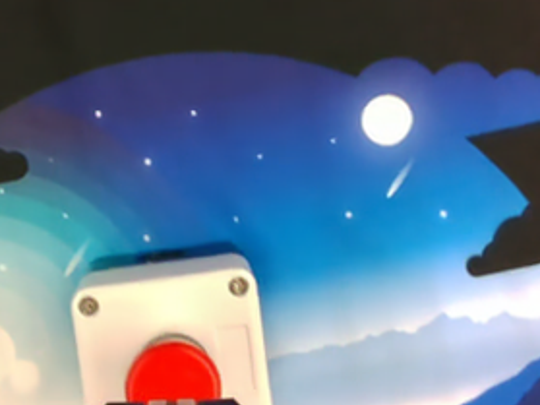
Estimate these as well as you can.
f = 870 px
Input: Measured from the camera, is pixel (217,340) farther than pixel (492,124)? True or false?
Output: false
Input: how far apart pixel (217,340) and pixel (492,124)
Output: Close to 16.0 centimeters.
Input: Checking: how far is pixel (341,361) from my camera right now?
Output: Depth: 40.4 centimeters.
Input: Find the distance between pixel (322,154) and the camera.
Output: Estimated at 39.1 centimeters.
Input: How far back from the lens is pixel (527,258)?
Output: Pixel (527,258) sits about 40.7 centimeters away.
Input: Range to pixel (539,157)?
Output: 40.2 centimeters or so.
